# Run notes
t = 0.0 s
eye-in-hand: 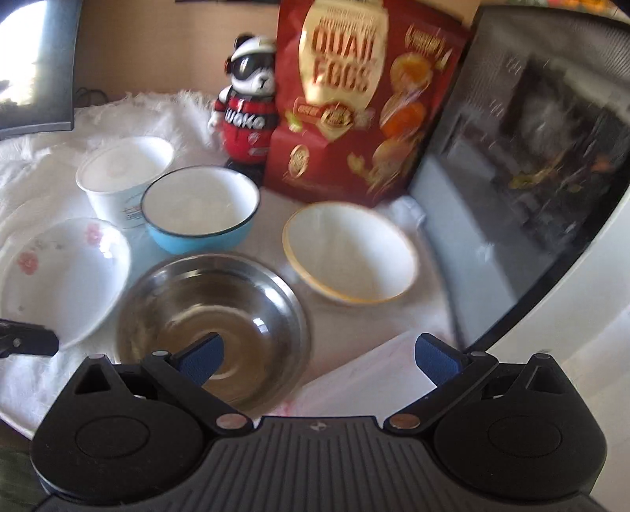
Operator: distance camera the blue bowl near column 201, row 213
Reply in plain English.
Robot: Along the camera's viewing axis, the blue bowl near column 201, row 213 is 34.8 cm out.
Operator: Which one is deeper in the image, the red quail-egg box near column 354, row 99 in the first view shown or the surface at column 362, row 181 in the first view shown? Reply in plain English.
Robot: Looking at the surface at column 362, row 181 in the first view shown and the red quail-egg box near column 354, row 99 in the first view shown, the one further back is the surface at column 362, row 181 in the first view shown.
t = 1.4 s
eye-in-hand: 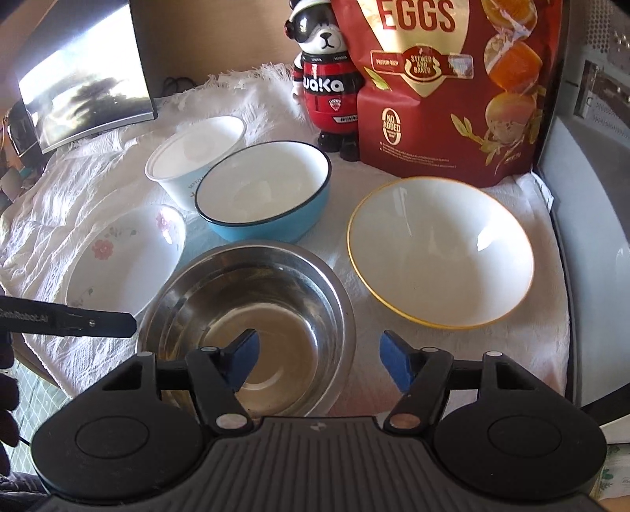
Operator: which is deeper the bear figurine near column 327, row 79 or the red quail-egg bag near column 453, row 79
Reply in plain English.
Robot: Of the two, the bear figurine near column 327, row 79 and the red quail-egg bag near column 453, row 79, the farther is the bear figurine.
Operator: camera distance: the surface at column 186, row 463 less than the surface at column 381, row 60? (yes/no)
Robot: Yes.
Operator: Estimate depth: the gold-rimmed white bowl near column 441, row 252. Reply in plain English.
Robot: Looking through the camera, the gold-rimmed white bowl near column 441, row 252 is about 26.5 cm away.
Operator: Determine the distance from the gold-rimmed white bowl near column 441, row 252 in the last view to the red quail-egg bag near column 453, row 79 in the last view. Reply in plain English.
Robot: Measured point to point, the gold-rimmed white bowl near column 441, row 252 in the last view and the red quail-egg bag near column 453, row 79 in the last view are 17.8 cm apart.
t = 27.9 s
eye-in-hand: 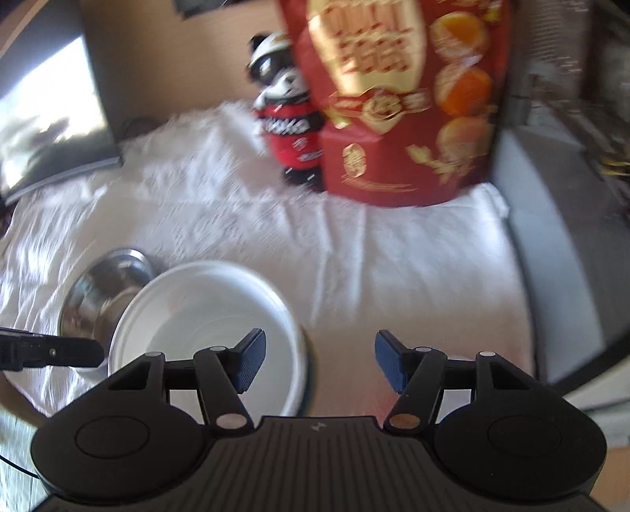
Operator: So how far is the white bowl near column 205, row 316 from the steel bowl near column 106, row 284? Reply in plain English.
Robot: Straight-line distance, the white bowl near column 205, row 316 to the steel bowl near column 106, row 284: 22.0 cm.
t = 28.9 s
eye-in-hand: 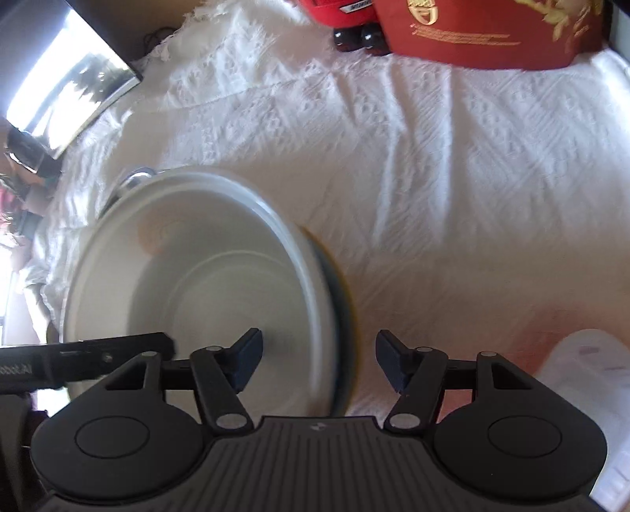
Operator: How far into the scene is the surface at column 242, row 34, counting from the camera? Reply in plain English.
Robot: The surface at column 242, row 34 appears at a camera distance of 29.7 cm.
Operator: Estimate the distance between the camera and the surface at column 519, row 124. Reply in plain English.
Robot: Seen from the camera, the surface at column 519, row 124 lies at a depth of 16.6 cm.
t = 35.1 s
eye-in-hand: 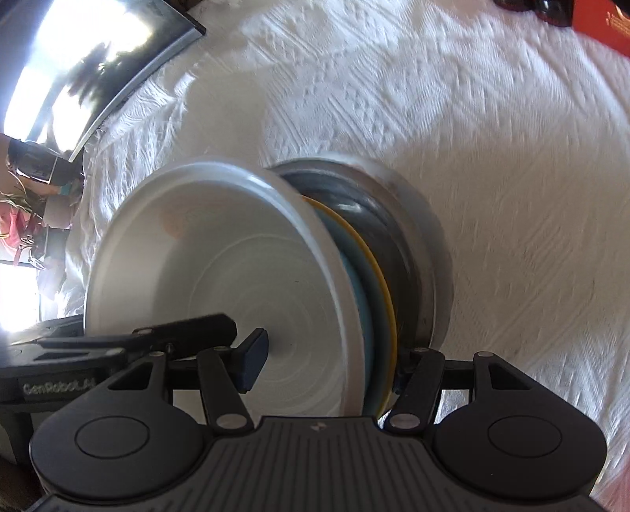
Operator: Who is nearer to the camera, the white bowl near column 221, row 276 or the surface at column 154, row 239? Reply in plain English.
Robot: In the comparison between the white bowl near column 221, row 276 and the surface at column 154, row 239, the closer to the camera is the surface at column 154, row 239.
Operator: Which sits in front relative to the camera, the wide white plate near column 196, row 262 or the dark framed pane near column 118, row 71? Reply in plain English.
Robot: Comparing how far the wide white plate near column 196, row 262 and the dark framed pane near column 118, row 71 are from the camera, the nearer is the wide white plate.
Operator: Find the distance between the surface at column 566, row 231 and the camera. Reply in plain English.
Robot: The distance between the lens and the surface at column 566, row 231 is 13.9 cm.
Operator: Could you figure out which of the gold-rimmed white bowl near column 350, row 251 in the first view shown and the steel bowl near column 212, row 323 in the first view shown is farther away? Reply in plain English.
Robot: Of the gold-rimmed white bowl near column 350, row 251 in the first view shown and the steel bowl near column 212, row 323 in the first view shown, the one farther from the camera is the gold-rimmed white bowl.
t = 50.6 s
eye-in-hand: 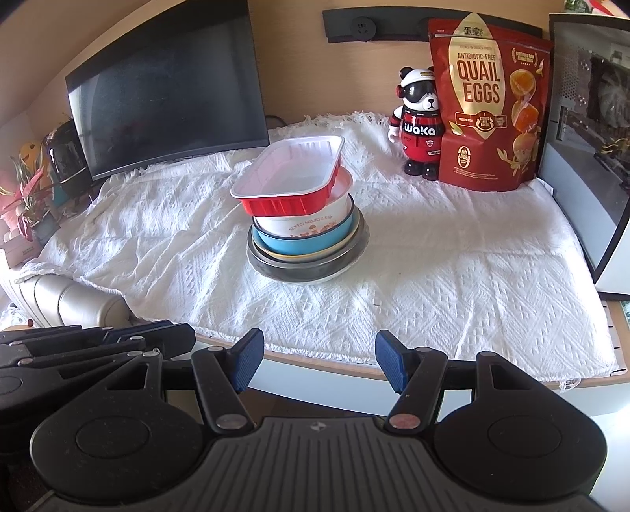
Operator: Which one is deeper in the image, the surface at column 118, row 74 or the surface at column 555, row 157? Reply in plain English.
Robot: Comparing the surface at column 118, row 74 and the surface at column 555, row 157, the more distant object is the surface at column 118, row 74.
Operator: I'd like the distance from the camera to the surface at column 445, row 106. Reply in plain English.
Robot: Relative to the camera, the surface at column 445, row 106 sits at a depth of 45.2 cm.
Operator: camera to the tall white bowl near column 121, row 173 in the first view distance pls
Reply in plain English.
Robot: The distance from the camera to the tall white bowl near column 121, row 173 in the first view is 37.0 cm.
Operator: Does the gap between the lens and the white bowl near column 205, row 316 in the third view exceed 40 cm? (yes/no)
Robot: No.
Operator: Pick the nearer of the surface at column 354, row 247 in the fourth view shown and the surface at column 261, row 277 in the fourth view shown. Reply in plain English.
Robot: In the depth comparison of the surface at column 354, row 247 in the fourth view shown and the surface at column 261, row 277 in the fourth view shown, the closer one is the surface at column 261, row 277 in the fourth view shown.
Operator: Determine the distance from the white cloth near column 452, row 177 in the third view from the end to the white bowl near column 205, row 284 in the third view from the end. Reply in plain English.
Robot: Measured point to point, the white cloth near column 452, row 177 in the third view from the end and the white bowl near column 205, row 284 in the third view from the end are 16.9 cm apart.
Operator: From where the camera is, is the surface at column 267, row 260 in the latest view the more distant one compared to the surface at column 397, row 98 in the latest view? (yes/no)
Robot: No.
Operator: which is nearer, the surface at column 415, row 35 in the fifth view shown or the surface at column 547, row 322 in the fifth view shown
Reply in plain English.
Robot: Between the surface at column 415, row 35 in the fifth view shown and the surface at column 547, row 322 in the fifth view shown, the lens is nearest to the surface at column 547, row 322 in the fifth view shown.
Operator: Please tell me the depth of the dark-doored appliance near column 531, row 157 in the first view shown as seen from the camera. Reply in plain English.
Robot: Measured from the camera, the dark-doored appliance near column 531, row 157 in the first view shown is 23.6 cm away.
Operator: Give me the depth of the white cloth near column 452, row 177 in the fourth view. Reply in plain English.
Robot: The image puts the white cloth near column 452, row 177 in the fourth view at a depth of 18.0 cm.
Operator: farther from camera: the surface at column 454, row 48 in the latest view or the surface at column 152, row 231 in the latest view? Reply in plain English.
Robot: Looking at the surface at column 454, row 48 in the latest view and the surface at column 152, row 231 in the latest view, the one further back is the surface at column 152, row 231 in the latest view.
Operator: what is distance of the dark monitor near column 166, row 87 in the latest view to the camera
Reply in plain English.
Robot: From the lens, the dark monitor near column 166, row 87 in the latest view is about 57.1 cm away.
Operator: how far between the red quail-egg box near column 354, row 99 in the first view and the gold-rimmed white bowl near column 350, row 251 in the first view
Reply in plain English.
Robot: A straight line from the red quail-egg box near column 354, row 99 in the first view to the gold-rimmed white bowl near column 350, row 251 in the first view would be 20.1 cm long.
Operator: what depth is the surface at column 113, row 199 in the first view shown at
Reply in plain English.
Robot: The surface at column 113, row 199 in the first view shown appears at a camera distance of 28.2 cm.
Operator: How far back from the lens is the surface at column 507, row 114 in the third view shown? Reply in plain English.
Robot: From where the picture was taken, the surface at column 507, row 114 in the third view shown is about 30.1 cm away.
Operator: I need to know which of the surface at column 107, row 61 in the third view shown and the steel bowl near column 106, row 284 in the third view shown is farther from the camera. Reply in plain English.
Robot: Ranking the surface at column 107, row 61 in the third view shown and the steel bowl near column 106, row 284 in the third view shown by depth, the farther comes out as the surface at column 107, row 61 in the third view shown.
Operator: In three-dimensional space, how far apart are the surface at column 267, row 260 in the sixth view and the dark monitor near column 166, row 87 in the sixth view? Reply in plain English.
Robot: A straight line from the surface at column 267, row 260 in the sixth view to the dark monitor near column 166, row 87 in the sixth view would be 57.4 cm long.
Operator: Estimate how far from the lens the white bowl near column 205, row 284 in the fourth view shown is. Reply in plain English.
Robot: Looking through the camera, the white bowl near column 205, row 284 in the fourth view shown is about 14.7 cm away.
